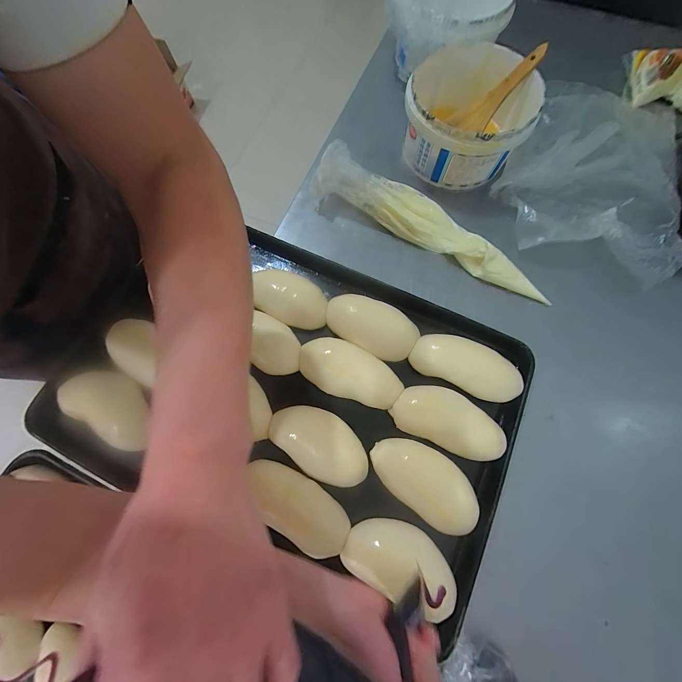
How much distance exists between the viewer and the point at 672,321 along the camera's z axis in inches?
18.28

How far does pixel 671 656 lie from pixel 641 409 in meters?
0.284

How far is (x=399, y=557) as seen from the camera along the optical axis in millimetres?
349

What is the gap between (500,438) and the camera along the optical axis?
384mm

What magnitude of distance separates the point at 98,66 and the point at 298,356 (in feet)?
1.057

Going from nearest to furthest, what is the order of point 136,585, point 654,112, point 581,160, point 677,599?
point 136,585 < point 677,599 < point 581,160 < point 654,112

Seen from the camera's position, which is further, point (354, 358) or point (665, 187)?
point (665, 187)

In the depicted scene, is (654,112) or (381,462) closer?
(381,462)

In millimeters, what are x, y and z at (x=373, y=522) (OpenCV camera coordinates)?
(41, 228, 383)

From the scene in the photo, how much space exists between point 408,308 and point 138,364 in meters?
0.393

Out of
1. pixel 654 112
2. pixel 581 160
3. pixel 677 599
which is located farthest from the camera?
pixel 654 112

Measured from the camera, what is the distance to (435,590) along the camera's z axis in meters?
0.333

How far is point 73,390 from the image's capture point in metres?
0.408

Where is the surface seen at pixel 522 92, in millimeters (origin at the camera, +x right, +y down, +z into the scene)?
(292, -400, 490)

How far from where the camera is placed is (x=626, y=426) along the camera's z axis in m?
0.431

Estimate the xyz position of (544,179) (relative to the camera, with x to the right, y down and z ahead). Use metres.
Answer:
(0.336, -0.266, 0.503)

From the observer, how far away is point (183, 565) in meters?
0.139

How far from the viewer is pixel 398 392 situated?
0.417 meters

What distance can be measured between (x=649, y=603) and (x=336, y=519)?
398mm

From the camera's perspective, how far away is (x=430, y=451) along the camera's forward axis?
1.297ft

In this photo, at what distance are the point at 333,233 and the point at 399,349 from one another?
0.237m

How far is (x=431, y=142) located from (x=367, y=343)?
331mm

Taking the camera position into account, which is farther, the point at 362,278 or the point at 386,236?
the point at 386,236
